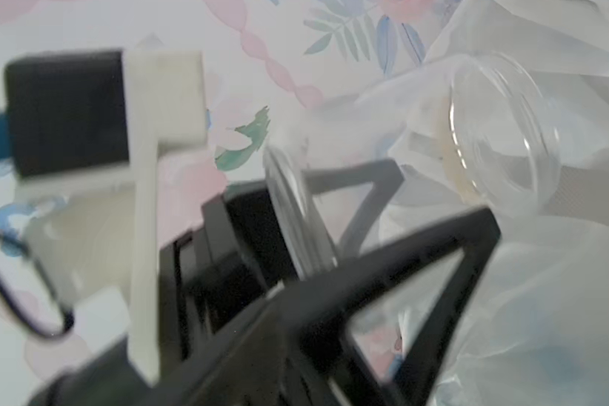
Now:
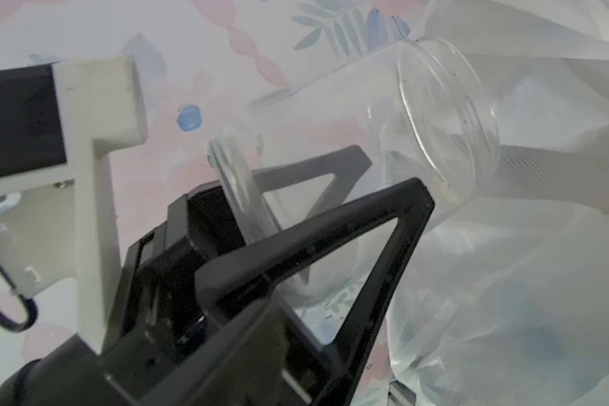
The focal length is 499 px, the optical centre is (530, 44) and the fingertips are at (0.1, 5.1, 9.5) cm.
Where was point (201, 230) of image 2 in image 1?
[243, 239]
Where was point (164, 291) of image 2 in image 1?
[212, 308]
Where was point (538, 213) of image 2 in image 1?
[553, 230]
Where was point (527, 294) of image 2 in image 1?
[544, 312]
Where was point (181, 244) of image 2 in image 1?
[230, 257]
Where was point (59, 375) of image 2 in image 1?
[93, 392]
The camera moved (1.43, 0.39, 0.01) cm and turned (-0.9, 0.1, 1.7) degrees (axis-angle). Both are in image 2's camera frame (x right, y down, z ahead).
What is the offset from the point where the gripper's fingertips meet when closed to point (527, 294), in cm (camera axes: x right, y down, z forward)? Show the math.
Match in image 1: (544, 312)
Lens distortion: small
Corrected for the turn = (544, 312) rotated by (0.9, -0.1, -1.7) degrees = (551, 301)
Parallax in x = 551 - 527 = 24 px
Pixels from centre = 551 - 530 = 21 px
Depth = (focal length × move right - pixels from centre × move ahead) / parallax = (499 × 1.43 - 21 × 0.01) / 24 = (713.57 - 0.21) / 24 = 713.36 / 24 = 29.7 cm
Right of the camera ≈ -0.2 cm
Down from the camera ≈ 14.0 cm
From the fingertips = (right, down, depth) - fingertips = (-0.2, 14.0, 29.7) - (0.1, 5.1, 9.5) = (-0.3, 8.9, 20.2) cm
If I closed now, would that point be between the fingertips? no
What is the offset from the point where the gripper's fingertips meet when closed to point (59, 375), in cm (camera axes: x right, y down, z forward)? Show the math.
Match in image 1: (93, 392)
Lens distortion: small
Corrected for the turn = (93, 392) rotated by (0.9, -0.1, -1.7) degrees = (107, 394)
Parallax in x = 107 - 59 = 48 px
Pixels from centre = 107 - 530 = -423 px
Depth = (focal length × move right - pixels from centre × move ahead) / parallax = (499 × 1.43 - (-423) × 0.01) / 48 = (713.57 - (-4.23)) / 48 = 717.8 / 48 = 15.0 cm
Right of the camera ≈ -14.2 cm
Down from the camera ≈ 9.3 cm
From the fingertips = (right, down, depth) - fingertips = (-14.2, 9.3, 15.0) - (0.1, 5.1, 9.5) = (-14.3, 4.2, 5.5) cm
If I closed now, would that point be between the fingertips? no
